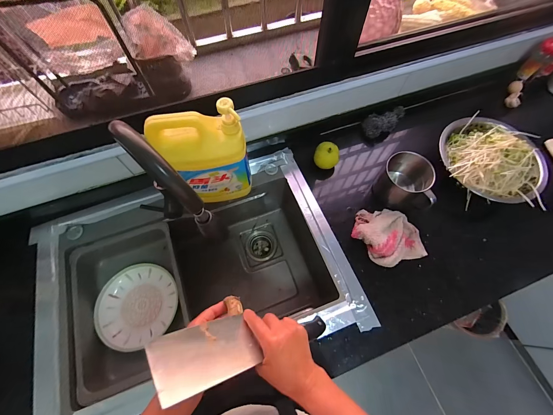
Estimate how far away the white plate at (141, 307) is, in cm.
64.7
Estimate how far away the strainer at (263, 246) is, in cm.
86.8
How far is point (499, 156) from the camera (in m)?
0.61
